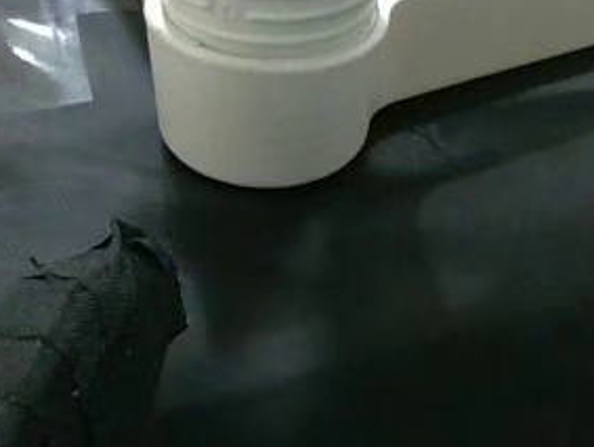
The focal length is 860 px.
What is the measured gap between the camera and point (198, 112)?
189 mm

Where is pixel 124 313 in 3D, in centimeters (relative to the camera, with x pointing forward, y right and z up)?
(8.8, -1.7, -0.9)

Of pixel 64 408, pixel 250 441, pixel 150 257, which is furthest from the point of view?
pixel 250 441

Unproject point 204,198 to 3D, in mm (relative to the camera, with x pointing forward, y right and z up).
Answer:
(198, -21, 6)

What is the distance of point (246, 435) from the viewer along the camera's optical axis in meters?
0.164

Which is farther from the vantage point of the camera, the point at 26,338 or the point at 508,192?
the point at 508,192

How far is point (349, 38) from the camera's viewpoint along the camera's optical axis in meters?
0.181

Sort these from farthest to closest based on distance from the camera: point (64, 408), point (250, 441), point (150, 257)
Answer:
point (250, 441), point (150, 257), point (64, 408)

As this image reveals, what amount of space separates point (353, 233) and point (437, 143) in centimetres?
3.9

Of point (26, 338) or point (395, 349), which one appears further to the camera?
point (395, 349)

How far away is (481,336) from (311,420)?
3.9 centimetres

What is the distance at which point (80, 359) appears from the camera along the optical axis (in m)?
0.079

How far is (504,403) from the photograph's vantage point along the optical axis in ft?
0.590

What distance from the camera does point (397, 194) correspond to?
0.650 ft

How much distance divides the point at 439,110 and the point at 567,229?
50 mm

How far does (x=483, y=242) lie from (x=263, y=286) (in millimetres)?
50

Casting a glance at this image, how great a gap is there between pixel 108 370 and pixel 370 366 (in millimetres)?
93

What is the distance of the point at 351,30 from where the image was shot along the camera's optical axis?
18.0cm

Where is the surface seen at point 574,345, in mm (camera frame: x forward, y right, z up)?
(179, 59, -26)

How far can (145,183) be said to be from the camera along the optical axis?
0.201 meters

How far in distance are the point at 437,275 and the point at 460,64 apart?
0.068 m

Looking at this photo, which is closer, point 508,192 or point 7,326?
point 7,326

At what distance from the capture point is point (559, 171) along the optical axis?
205 mm
